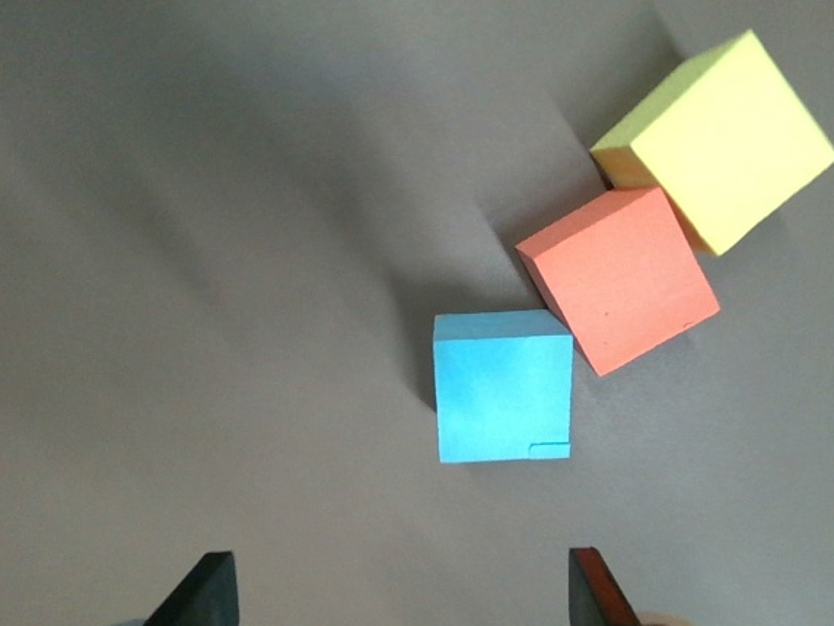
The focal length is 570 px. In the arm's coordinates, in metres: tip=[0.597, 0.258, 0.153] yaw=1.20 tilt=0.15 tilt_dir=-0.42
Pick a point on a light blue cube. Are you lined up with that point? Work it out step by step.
Light blue cube: at (502, 388)
Spot straight below the gripper: (420, 387)
Error right in the picture ≈ 0.039 m
Error up in the picture ≈ 0.017 m
Picture right, in the arm's axes = (cos(yaw), sin(yaw)) = (cos(1.20), sin(1.20)) = (0.362, 0.932)
Picture up, in the arm's axes = (-sin(yaw), cos(yaw)) = (-0.932, 0.362)
Move = error right × picture right + error up × picture up = 0.039 × (0.362, 0.932) + 0.017 × (-0.932, 0.362) = (-0.002, 0.043) m
Target = tip + move = (0.597, 0.258) + (-0.002, 0.043) = (0.595, 0.301) m
Length of the move = √((-0.002)² + 0.043²) = 0.043 m
Lined up (within 0.02 m)? 0.043 ≥ 0.02, so no
